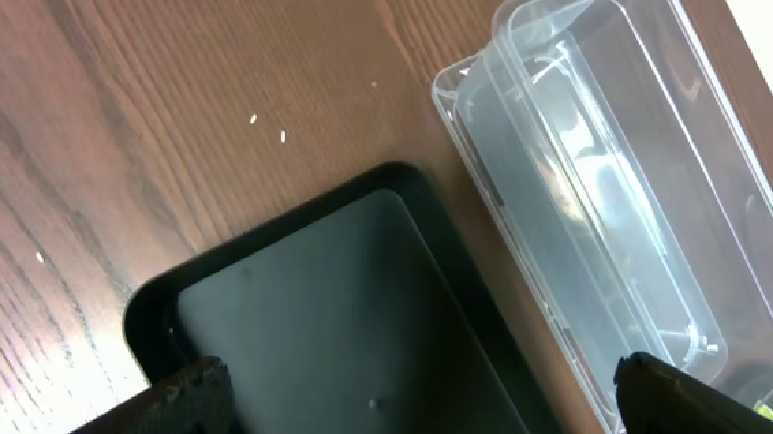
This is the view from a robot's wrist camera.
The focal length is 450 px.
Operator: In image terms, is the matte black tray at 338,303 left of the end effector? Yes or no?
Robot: yes
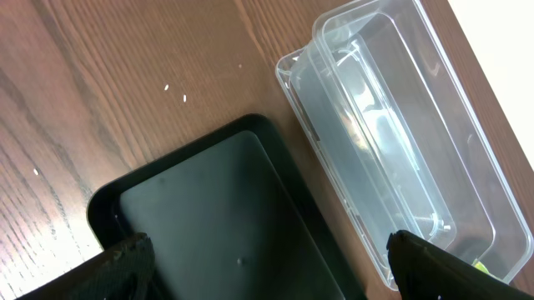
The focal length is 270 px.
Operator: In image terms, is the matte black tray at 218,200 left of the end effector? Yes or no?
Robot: yes
